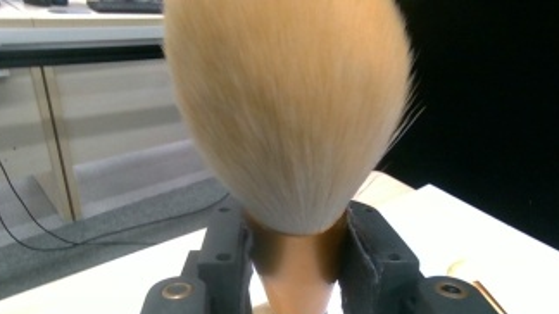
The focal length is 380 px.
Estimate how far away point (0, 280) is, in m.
1.173
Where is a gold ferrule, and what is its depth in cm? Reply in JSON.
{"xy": [295, 261], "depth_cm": 9.0}
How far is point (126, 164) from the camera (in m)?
1.576
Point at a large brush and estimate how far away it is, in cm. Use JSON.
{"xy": [290, 66], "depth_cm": 6.0}
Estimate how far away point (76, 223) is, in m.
1.455
